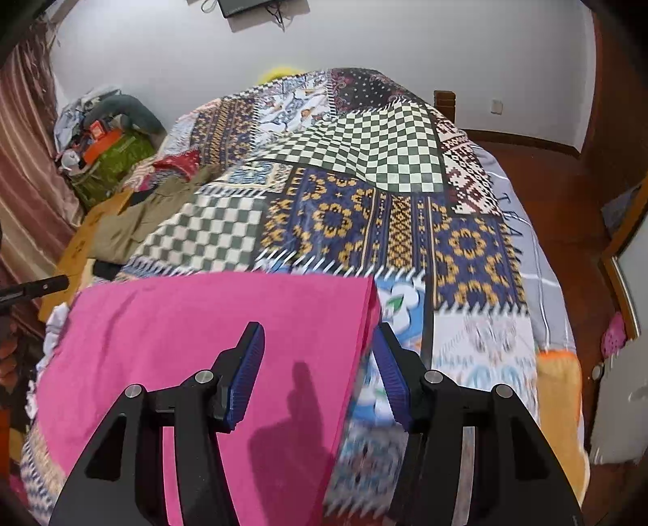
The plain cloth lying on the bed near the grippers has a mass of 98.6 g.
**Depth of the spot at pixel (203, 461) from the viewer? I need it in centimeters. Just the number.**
4.2

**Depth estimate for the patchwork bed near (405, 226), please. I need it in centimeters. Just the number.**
26.6

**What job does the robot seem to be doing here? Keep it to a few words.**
Folding or spreading cloth

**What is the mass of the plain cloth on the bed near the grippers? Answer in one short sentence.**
The cloth has a mass of 98.6 g.

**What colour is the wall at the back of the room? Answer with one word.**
White

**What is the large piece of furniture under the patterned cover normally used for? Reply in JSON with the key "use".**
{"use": "sleeping"}

